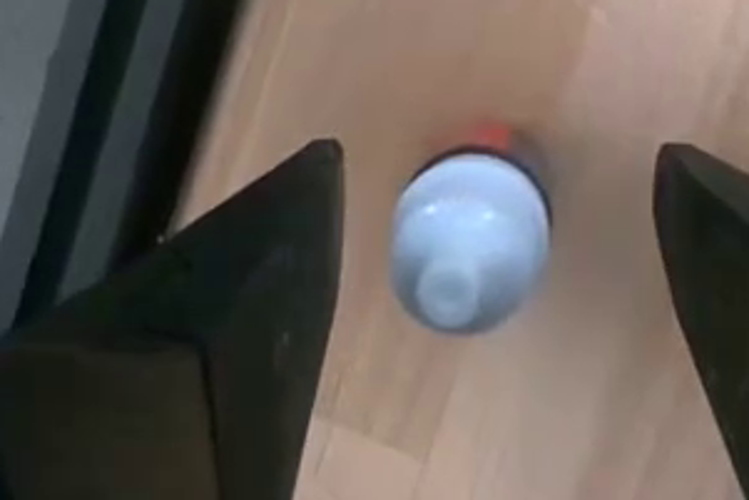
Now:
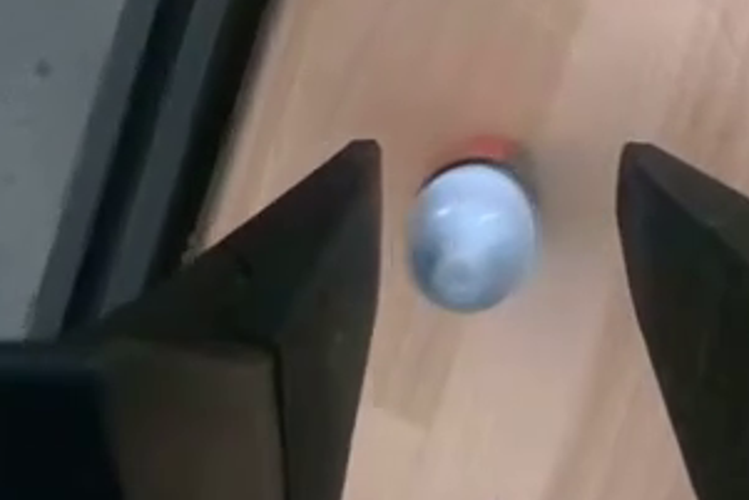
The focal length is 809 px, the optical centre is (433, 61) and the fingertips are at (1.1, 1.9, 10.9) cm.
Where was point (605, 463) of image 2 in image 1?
out of view
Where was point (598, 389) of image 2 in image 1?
[619, 421]
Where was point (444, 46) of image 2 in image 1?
[444, 15]
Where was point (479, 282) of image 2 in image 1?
[473, 298]
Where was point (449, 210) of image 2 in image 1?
[439, 208]
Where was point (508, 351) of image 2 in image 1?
[515, 380]
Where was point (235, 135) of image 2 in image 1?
[210, 118]
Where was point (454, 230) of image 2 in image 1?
[443, 234]
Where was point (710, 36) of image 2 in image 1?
out of view
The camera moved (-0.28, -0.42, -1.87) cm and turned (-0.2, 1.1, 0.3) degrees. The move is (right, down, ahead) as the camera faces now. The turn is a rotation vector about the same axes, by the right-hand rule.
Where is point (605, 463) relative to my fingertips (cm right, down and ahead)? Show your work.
Match in image 1: out of view, so can't triangulate
Estimated depth ≈ 13.7 cm
Right of the camera = (x − centre x) × depth / focal length = (605 − 433) × 13.7 / 809 = 2.9 cm
Down from the camera = (y − centre y) × depth / focal length = (463 − 61) × 13.7 / 809 = 6.8 cm
From the fingertips = (right, down, depth) − fingertips = (2.9, 6.8, 13.7) − (1.1, 1.9, 10.9) = (1.8, 4.9, 2.8) cm
Between the fingers? no
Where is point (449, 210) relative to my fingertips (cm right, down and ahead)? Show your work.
Match in image 1: (439, 208)
Lens distortion: small
Without the rotation = (439, 208) rotated by (0.2, -1.1, -0.3) degrees = (424, 205)
Disparity in x = 424 − 449 = -25 px
Pixels from centre = 424 − 433 = -9 px
Depth = (focal length × move right − pixels from centre × move ahead) / disparity = (809 × (-0.28) − (-9) × (-1.87)) / (-25) = (-226.52 − 16.83) / (-25) = -243.35 / (-25) = 9.7 cm
Right of the camera = (x − centre x) × depth / focal length = (449 − 433) × 9.7 / 809 = 0.2 cm
Down from the camera = (y − centre y) × depth / focal length = (210 − 61) × 9.7 / 809 = 1.8 cm
From the fingertips = (right, down, depth) − fingertips = (0.2, 1.8, 9.7) − (1.1, 1.9, 10.9) = (-0.9, -0.1, -1.2) cm
Between the fingers? yes
